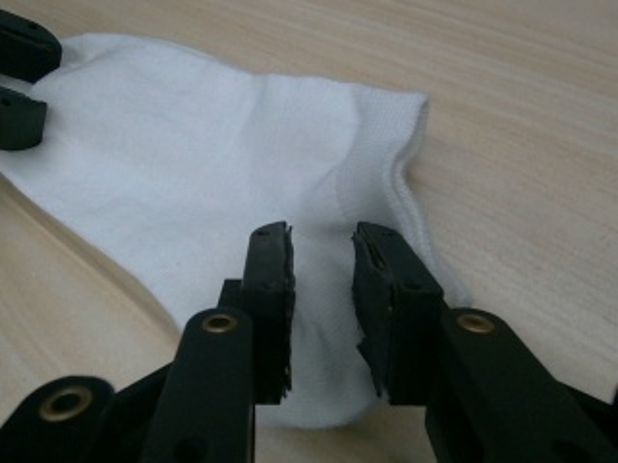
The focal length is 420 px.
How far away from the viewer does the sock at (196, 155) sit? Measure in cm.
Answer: roughly 12.9 centimeters
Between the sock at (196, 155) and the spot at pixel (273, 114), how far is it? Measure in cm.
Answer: roughly 2.7 centimeters
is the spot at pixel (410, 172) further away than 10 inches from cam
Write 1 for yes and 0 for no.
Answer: 0
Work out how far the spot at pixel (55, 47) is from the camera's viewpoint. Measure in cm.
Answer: roughly 15.6 centimeters
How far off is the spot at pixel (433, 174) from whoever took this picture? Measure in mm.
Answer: roughly 129 millimeters
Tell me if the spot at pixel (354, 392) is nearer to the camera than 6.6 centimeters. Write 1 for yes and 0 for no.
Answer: 0
